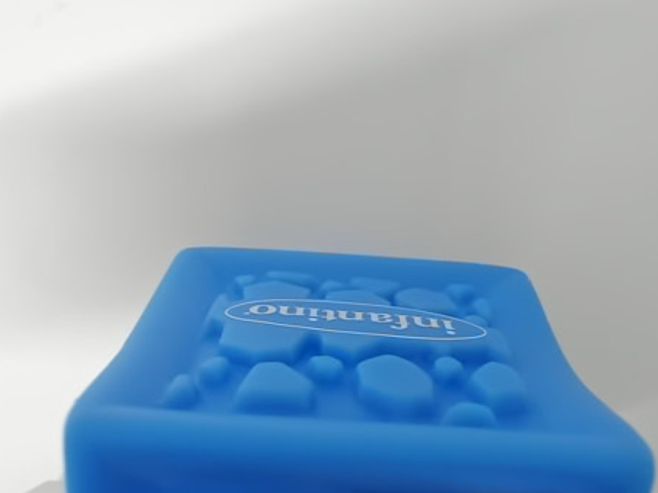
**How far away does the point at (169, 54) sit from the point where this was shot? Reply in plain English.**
The distance between the lens and the point at (169, 54) is 130 mm.

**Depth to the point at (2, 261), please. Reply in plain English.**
The distance from the camera to the point at (2, 261) is 142 mm.

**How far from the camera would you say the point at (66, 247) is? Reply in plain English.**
The depth of the point at (66, 247) is 141 mm.

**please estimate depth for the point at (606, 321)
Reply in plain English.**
The photo places the point at (606, 321) at a depth of 142 mm.

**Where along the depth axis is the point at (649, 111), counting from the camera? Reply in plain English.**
The point at (649, 111) appears at a camera distance of 130 mm.

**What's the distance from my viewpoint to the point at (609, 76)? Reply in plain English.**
Judging by eye, the point at (609, 76) is 129 mm from the camera.

